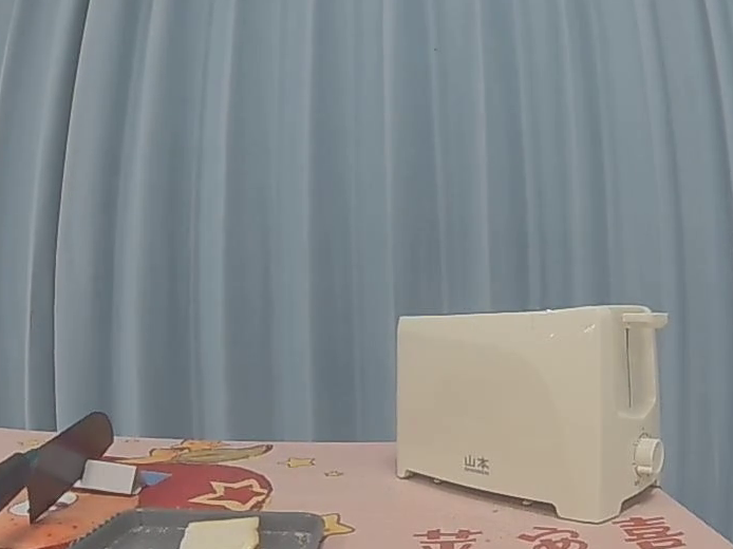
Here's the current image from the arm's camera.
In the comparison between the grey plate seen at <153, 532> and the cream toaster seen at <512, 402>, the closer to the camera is the grey plate.
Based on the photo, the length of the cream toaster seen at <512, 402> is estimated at 236 mm.
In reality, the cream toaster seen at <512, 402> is 149 mm wide.
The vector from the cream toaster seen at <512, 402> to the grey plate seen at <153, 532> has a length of 290 mm.
